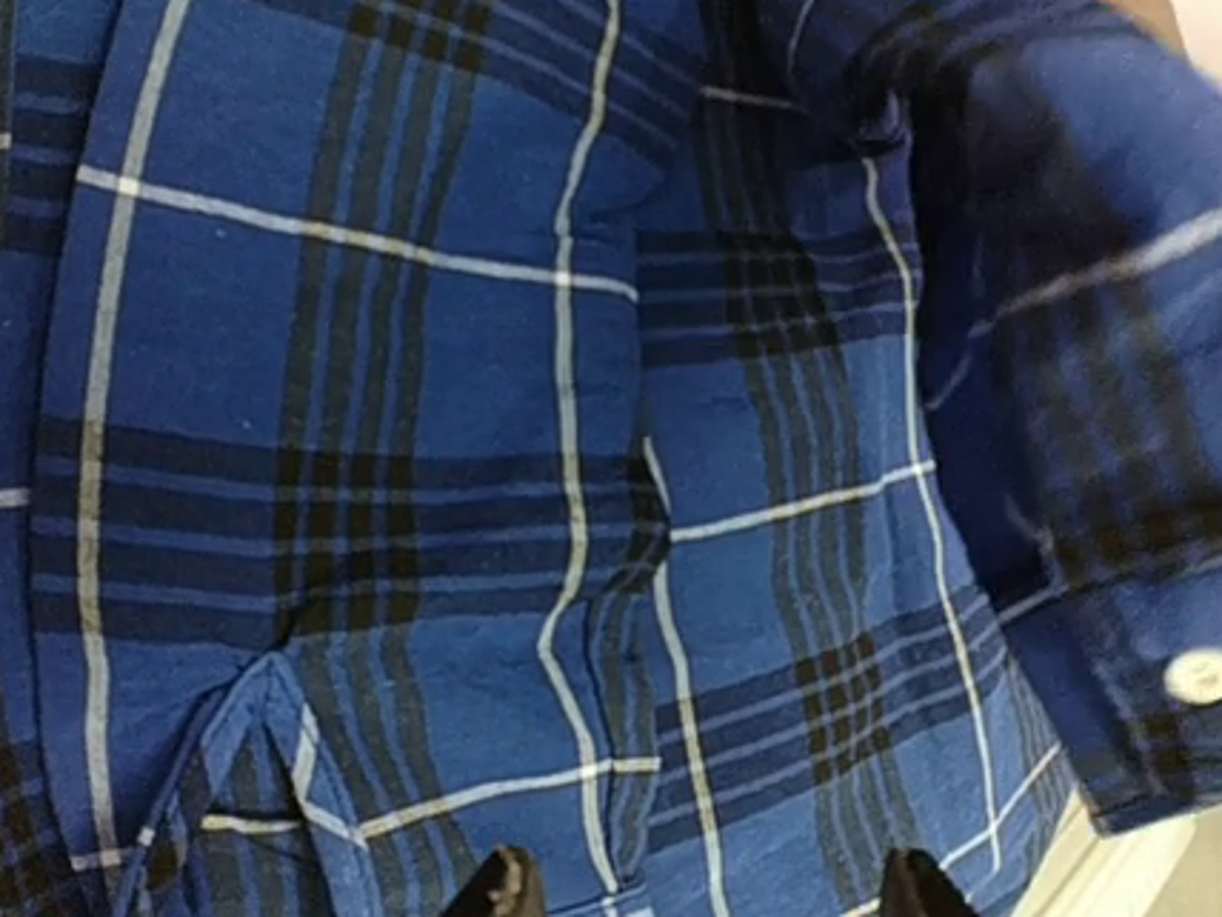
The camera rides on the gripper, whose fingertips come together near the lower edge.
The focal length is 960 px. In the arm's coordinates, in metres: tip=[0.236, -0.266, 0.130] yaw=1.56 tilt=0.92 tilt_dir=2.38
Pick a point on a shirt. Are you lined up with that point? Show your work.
Shirt: at (609, 367)
Going straight down, the gripper lands at: (342, 745)
Error right in the picture ≈ 0.065 m
Error up in the picture ≈ 0.086 m
Picture right, in the arm's axes = (cos(yaw), sin(yaw)) = (cos(1.56), sin(1.56)) = (0.011, 1.000)
Picture up, in the arm's axes = (-sin(yaw), cos(yaw)) = (-1.000, 0.011)
Move = error right · picture right + error up · picture up = 0.065 · (0.011, 1.000) + 0.086 · (-1.000, 0.011) = (-0.085, 0.066) m
Goal = tip + move = (0.236, -0.266) + (-0.085, 0.066) = (0.151, -0.200) m
Distance to move = √((-0.085)² + 0.066²) = 0.108 m
Lined up (within 0.02 m)? 0.108 ≥ 0.02, so no
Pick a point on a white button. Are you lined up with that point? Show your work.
White button: at (1200, 675)
Going straight down, the gripper lands at: (342, 745)
Error right in the picture ≈ 0.100 m
Error up in the picture ≈ 0.015 m
Picture right, in the arm's axes = (cos(yaw), sin(yaw)) = (cos(1.56), sin(1.56)) = (0.011, 1.000)
Picture up, in the arm's axes = (-sin(yaw), cos(yaw)) = (-1.000, 0.011)
Move = error right · picture right + error up · picture up = 0.100 · (0.011, 1.000) + 0.015 · (-1.000, 0.011) = (-0.014, 0.100) m
Goal = tip + move = (0.236, -0.266) + (-0.014, 0.100) = (0.222, -0.166) m
Distance to move = √((-0.014)² + 0.100²) = 0.101 m
Lined up (within 0.02 m)? 0.101 ≥ 0.02, so no
